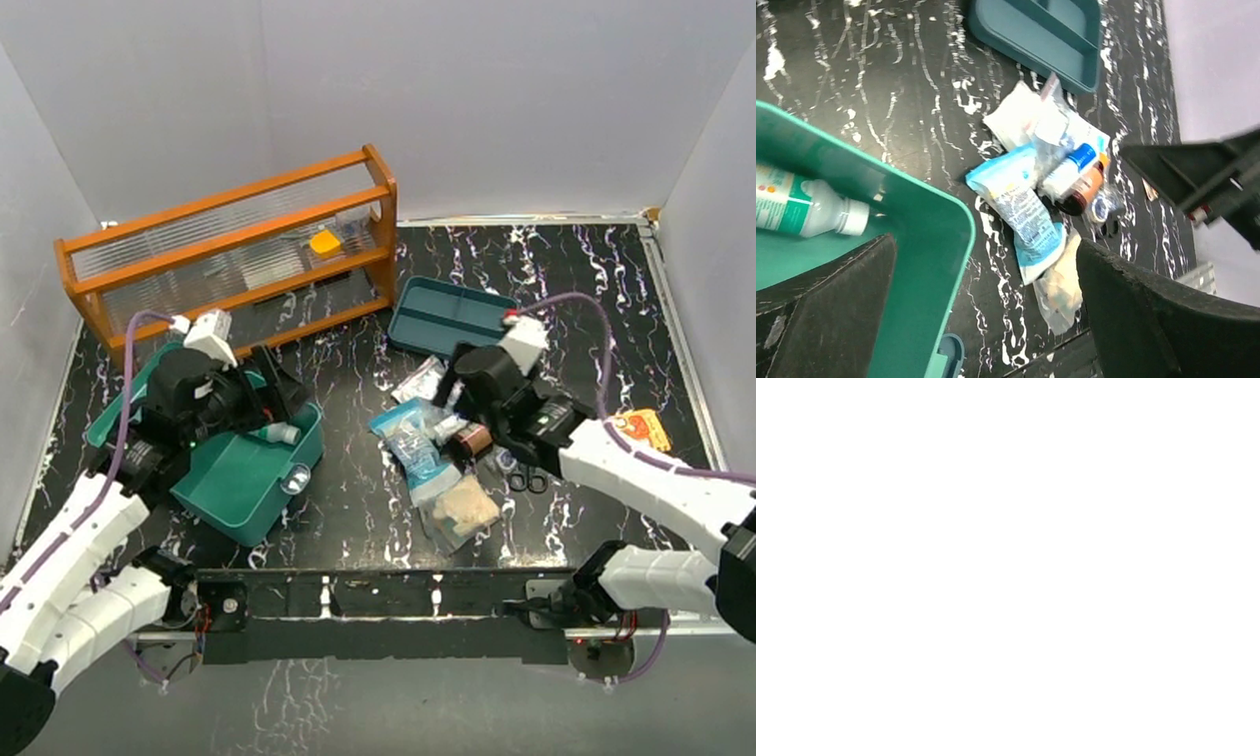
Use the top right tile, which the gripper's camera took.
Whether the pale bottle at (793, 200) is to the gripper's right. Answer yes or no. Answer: No
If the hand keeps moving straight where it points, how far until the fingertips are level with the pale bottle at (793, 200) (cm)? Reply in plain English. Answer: Along where the gripper points, the separation between its tips and the pale bottle at (793, 200) is 6.2 centimeters.
